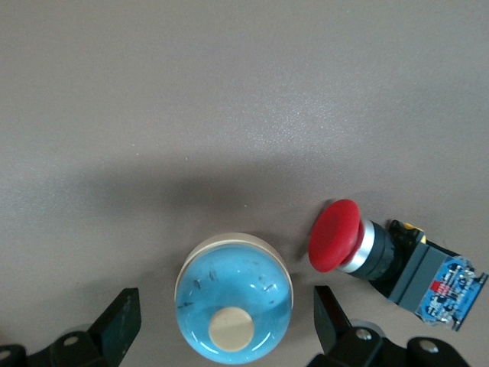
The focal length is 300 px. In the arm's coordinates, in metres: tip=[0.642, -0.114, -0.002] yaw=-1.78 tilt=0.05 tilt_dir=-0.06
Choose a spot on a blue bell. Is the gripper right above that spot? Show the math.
Blue bell: at (234, 300)
Where the gripper would land: (226, 292)
Gap right in the image ~ 0.006 m
Gap up in the image ~ 0.010 m (as if seen from straight overhead; perspective puts the point's pixel below the landing spot)
Image right, in the arm's axes = (cos(yaw), sin(yaw)) = (cos(-1.78), sin(-1.78)) = (-0.208, -0.978)
Image up, in the arm's axes = (-sin(yaw), cos(yaw)) = (0.978, -0.208)
Move = gap right * image right + gap up * image up = 0.006 * (-0.208, -0.978) + 0.010 * (0.978, -0.208) = (0.009, -0.008) m
Goal = tip + move = (0.642, -0.114) + (0.009, -0.008) = (0.651, -0.122) m
Length of the move = sqrt(0.009**2 + (-0.008)**2) = 0.012 m
Lined up (within 0.02 m)? 0.012 < 0.02, so yes
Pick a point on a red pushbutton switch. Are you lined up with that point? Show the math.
Red pushbutton switch: at (382, 256)
Where the gripper would land: (226, 292)
Gap right in the image ~ 0.074 m
Gap up in the image ~ 0.028 m
Image right, in the arm's axes = (cos(yaw), sin(yaw)) = (cos(-1.78), sin(-1.78)) = (-0.208, -0.978)
Image up, in the arm's axes = (-sin(yaw), cos(yaw)) = (0.978, -0.208)
Move = gap right * image right + gap up * image up = 0.074 * (-0.208, -0.978) + 0.028 * (0.978, -0.208) = (0.012, -0.078) m
Goal = tip + move = (0.642, -0.114) + (0.012, -0.078) = (0.654, -0.192) m
Length of the move = sqrt(0.012**2 + (-0.078)**2) = 0.079 m
Lined up (within 0.02 m)? 0.079 >= 0.02, so no
